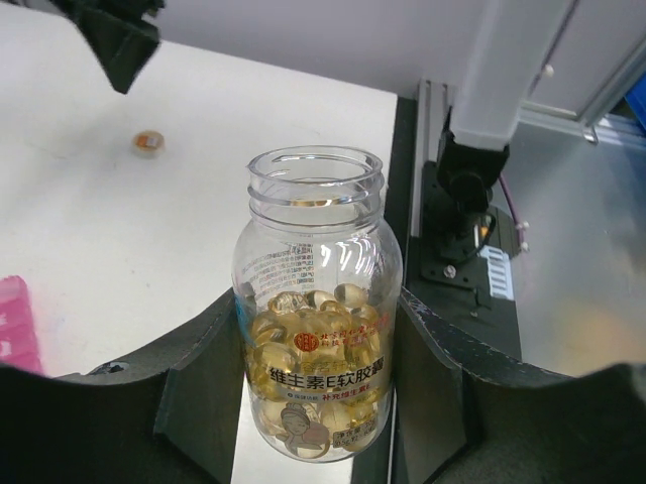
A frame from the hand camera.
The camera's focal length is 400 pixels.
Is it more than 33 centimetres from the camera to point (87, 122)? Yes
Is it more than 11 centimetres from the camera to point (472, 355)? No
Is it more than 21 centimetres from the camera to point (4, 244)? Yes
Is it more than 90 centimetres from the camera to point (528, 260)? No
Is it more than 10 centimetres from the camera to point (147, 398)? No
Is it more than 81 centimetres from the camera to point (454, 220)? No
